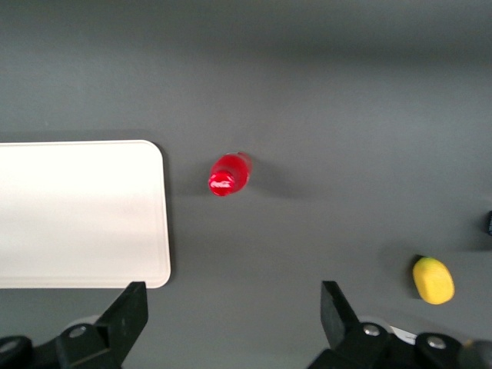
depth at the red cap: 343 millimetres
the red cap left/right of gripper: left
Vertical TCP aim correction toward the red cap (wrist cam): up
